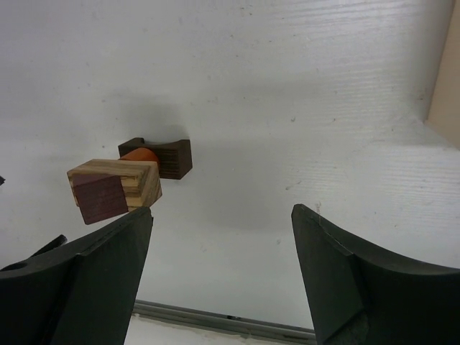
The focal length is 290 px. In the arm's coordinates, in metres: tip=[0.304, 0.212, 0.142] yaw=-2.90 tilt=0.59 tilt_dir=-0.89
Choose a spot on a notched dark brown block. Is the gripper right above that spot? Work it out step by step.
Notched dark brown block: at (175, 154)
Where the gripper would land: (261, 153)
Error right in the image ≈ -0.068 m
Error up in the image ≈ 0.002 m
Image right, in the arm's axes = (cos(yaw), sin(yaw)) = (cos(-2.90), sin(-2.90)) = (-0.971, -0.239)
Image up, in the arm's axes = (-sin(yaw), cos(yaw)) = (0.239, -0.971)
Move = error right × image right + error up × image up = -0.068 × (-0.971, -0.239) + 0.002 × (0.239, -0.971) = (0.067, 0.014) m
Goal = tip + move = (0.304, 0.212) + (0.067, 0.014) = (0.371, 0.226) m
Length of the move = √(0.067² + 0.014²) = 0.068 m
Lined up (within 0.02 m)? 0.068 ≥ 0.02, so no
